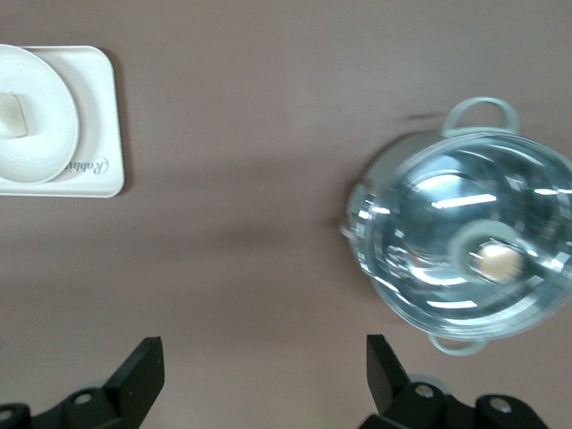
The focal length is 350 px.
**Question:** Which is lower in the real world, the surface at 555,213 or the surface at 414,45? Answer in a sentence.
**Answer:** It's the surface at 414,45.

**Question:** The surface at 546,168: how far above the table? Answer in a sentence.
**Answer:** It's 12.2 cm up.

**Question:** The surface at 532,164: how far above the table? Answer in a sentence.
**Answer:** Its height is 11.8 cm.

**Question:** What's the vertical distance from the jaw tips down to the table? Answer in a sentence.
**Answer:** The tips are 36.9 cm up.

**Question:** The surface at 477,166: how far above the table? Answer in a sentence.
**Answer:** It's 4.7 cm up.

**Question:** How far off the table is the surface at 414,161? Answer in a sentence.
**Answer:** Its height is 12.7 cm.

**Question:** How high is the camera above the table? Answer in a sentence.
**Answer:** It's 51.2 cm up.

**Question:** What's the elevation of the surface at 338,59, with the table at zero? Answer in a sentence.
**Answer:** It's 0.0 cm up.

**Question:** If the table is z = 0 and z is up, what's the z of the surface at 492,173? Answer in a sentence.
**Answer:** Its height is 5.7 cm.

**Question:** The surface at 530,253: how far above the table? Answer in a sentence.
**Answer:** It's 8.3 cm up.

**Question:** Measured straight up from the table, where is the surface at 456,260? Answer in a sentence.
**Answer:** Its height is 16.6 cm.

